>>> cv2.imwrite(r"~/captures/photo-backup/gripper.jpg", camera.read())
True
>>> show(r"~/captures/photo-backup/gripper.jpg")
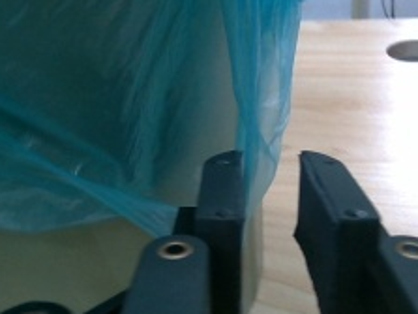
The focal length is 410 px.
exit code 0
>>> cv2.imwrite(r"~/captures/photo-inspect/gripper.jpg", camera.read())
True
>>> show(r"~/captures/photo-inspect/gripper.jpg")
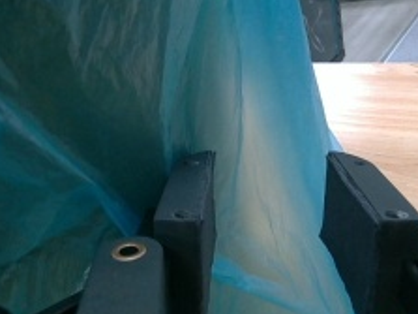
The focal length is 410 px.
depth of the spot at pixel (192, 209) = 7.8 cm
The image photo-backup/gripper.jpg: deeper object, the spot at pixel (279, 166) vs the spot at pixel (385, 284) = the spot at pixel (279, 166)
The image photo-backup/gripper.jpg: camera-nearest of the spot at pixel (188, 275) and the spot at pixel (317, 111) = the spot at pixel (188, 275)
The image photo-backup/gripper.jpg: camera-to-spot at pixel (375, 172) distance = 24.7 cm
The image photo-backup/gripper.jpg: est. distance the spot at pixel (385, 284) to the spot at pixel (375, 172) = 19.7 cm
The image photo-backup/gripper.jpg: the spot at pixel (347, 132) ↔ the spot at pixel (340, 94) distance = 5.4 cm
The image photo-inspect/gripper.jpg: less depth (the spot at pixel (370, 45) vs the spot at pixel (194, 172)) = the spot at pixel (194, 172)
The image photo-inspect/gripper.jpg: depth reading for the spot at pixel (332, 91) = 41.5 cm
